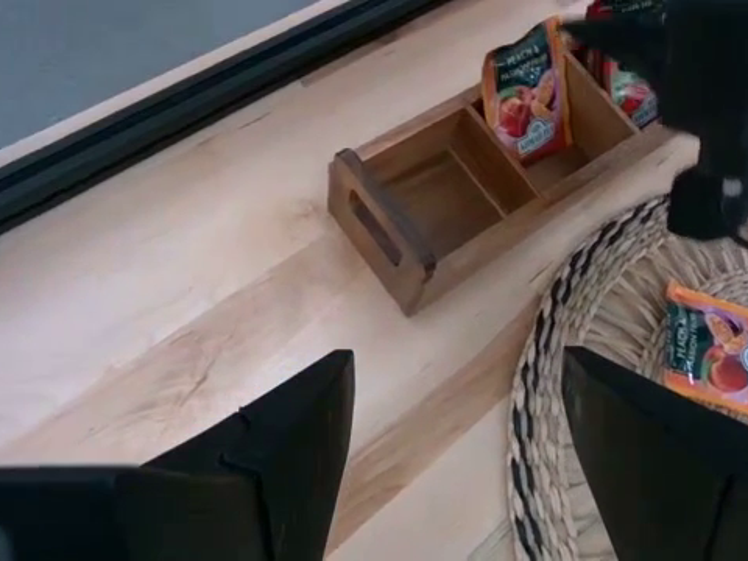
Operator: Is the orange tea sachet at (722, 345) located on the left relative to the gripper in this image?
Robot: Nope
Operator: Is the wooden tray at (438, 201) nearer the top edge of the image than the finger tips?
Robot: Yep.
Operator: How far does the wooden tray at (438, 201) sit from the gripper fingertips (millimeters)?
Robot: roughly 191 millimeters
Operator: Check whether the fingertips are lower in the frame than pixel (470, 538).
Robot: Nope.
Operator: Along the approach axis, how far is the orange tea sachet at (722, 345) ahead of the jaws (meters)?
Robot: Close to 0.161 meters.
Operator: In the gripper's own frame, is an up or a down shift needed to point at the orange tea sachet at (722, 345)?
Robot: Move the gripper down.
